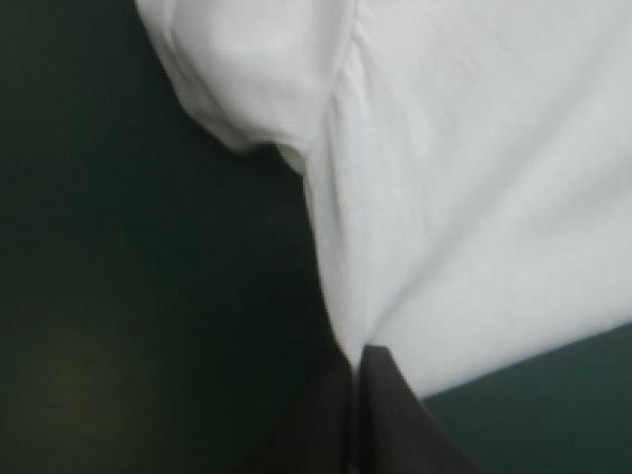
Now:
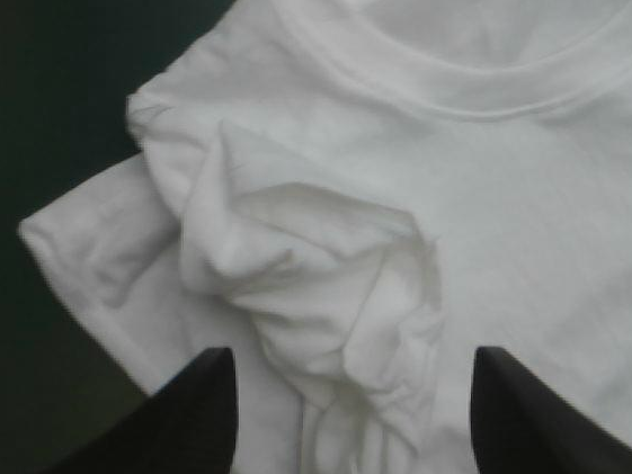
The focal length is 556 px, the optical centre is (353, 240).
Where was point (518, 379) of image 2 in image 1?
on the gripper
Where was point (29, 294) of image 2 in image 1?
[152, 119]
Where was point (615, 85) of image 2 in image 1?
out of view
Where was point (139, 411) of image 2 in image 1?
on the gripper
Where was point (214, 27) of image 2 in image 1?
out of view
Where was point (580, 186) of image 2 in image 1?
out of view
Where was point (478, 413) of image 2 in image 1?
on the gripper
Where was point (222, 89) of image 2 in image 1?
out of view
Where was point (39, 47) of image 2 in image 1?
out of view
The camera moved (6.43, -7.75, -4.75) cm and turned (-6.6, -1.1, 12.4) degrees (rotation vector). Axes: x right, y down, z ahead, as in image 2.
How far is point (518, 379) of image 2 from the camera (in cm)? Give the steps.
In image 1: it moves with the camera, so can't triangulate
Depth ≈ 9.9 cm
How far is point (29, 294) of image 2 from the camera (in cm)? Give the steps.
In image 1: (152, 119)
Lens distortion: small
Without the rotation = (152, 119) rotated by (6.6, 1.1, -12.4) degrees = (130, 98)
Parallax in y = 98 − 294 = -196 px
Pixels from centre = 98 − 240 = -142 px
Depth = (focal length × move down − pixels from centre × move ahead) / parallax = (556 × (-7.75) − (-142) × (-4.75)) / (-196) = (-4309 − 674.5) / (-196) = -4983.5 / (-196) = 25.4 cm
